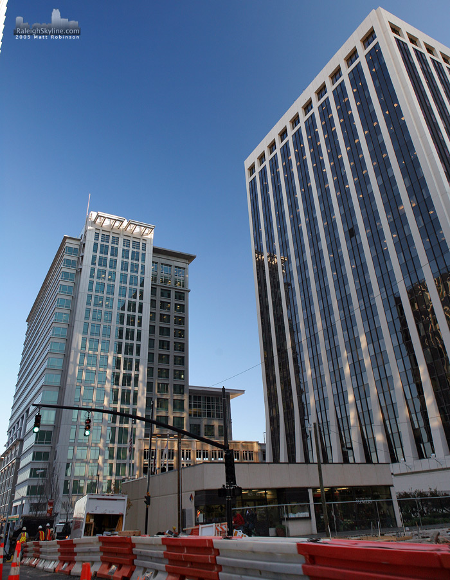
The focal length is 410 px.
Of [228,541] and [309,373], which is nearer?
[228,541]

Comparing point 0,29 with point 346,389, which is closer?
point 0,29

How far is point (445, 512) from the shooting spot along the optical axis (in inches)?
1006

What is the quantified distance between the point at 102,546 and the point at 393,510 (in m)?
25.3

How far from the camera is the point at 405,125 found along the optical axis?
62.6 metres

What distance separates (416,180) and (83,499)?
57.9m

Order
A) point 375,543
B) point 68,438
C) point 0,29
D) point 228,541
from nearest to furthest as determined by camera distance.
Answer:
1. point 375,543
2. point 228,541
3. point 0,29
4. point 68,438

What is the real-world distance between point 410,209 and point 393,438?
109ft

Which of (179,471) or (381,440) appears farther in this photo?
(381,440)

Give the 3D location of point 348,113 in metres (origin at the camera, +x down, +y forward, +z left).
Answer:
(-32.81, 75.38, -22.89)

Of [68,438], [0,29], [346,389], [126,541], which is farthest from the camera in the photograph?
[68,438]

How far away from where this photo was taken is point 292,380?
7875cm

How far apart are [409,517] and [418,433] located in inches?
1292

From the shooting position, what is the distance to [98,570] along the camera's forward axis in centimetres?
1268

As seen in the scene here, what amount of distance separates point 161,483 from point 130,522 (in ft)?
22.9

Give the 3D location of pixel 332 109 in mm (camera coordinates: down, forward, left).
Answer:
(-35172, 79062, -21003)

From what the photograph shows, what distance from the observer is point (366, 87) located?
71812 millimetres

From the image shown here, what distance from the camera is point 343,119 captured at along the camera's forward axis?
76188 millimetres

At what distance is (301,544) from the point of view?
5.99m

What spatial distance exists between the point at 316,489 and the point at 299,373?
131 feet

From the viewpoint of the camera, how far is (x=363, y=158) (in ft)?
229

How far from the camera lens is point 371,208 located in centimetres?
6712

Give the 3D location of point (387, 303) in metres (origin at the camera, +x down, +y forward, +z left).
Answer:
(2.10, 61.47, -24.62)
